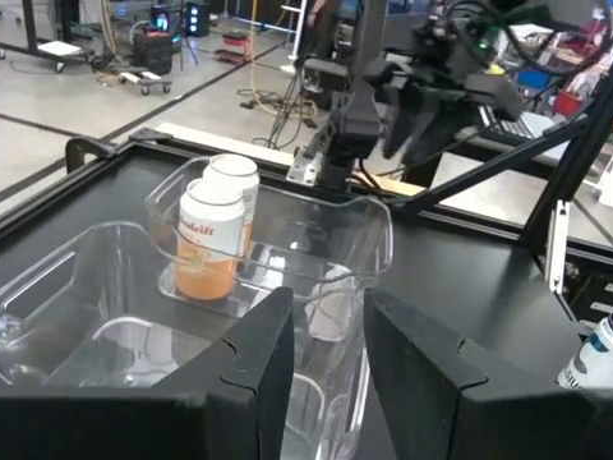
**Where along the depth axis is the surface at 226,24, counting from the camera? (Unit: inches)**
223.2 inches

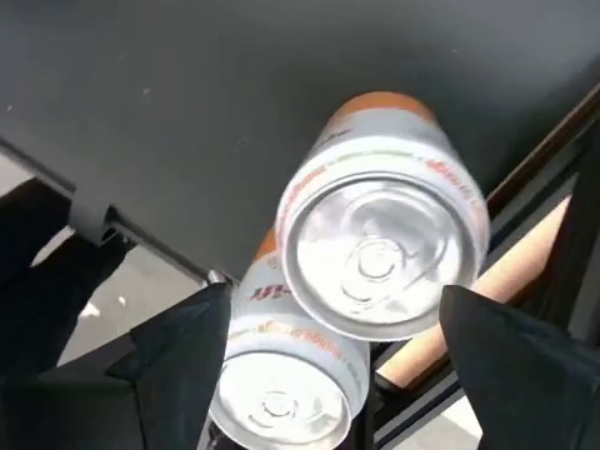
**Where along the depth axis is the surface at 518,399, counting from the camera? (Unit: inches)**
3.0 inches

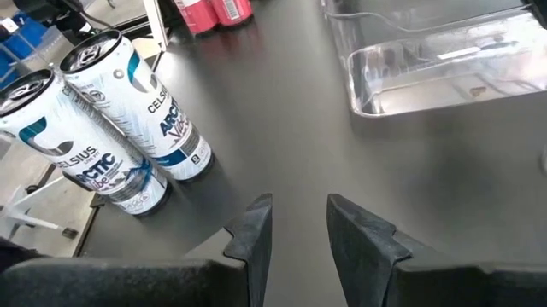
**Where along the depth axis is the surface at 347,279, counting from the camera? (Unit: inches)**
3.3 inches

